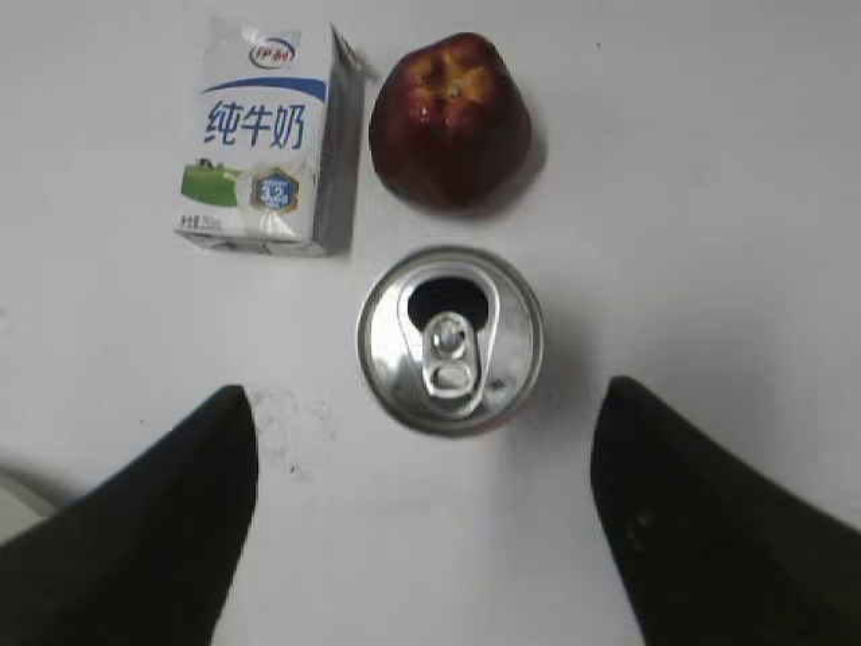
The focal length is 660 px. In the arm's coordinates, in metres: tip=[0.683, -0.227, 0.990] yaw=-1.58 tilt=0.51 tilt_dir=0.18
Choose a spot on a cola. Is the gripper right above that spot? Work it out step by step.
Cola: at (450, 338)
Spot straight below the gripper: (444, 408)
Error right in the image ≈ 0.001 m
Error up in the image ≈ 0.019 m
Image right, in the arm's axes = (cos(yaw), sin(yaw)) = (cos(-1.58), sin(-1.58)) = (-0.009, -1.000)
Image up, in the arm's axes = (-sin(yaw), cos(yaw)) = (1.000, -0.009)
Move = error right × image right + error up × image up = 0.001 × (-0.009, -1.000) + 0.019 × (1.000, -0.009) = (0.019, -0.001) m
Goal = tip + move = (0.683, -0.227) + (0.019, -0.001) = (0.702, -0.228) m
Length of the move = √(0.019² + (-0.001)²) = 0.019 m
Lined up (within 0.02 m)? 0.019 < 0.02, so yes
